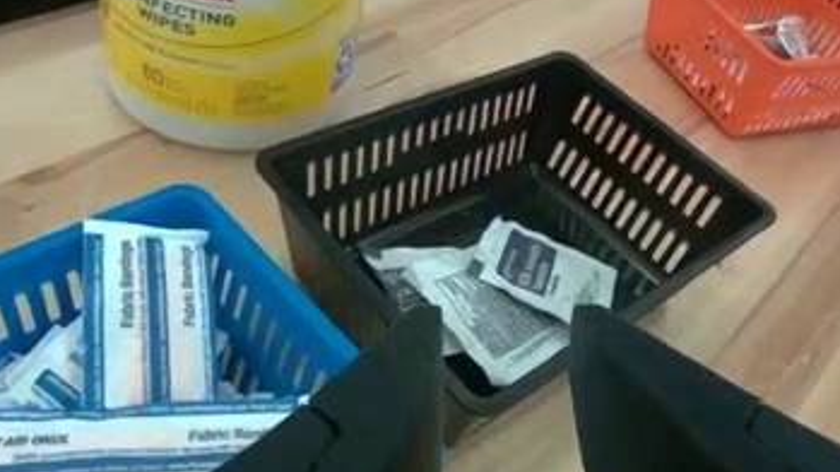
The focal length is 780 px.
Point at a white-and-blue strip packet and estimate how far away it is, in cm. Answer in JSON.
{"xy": [150, 355], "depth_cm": 21.1}
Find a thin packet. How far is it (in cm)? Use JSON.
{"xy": [540, 270], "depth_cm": 31.1}
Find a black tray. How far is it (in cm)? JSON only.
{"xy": [528, 145], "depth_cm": 35.5}
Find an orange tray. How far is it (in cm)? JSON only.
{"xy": [694, 20], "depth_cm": 42.6}
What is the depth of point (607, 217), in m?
0.342
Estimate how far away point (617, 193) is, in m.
0.341
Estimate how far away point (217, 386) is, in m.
0.218
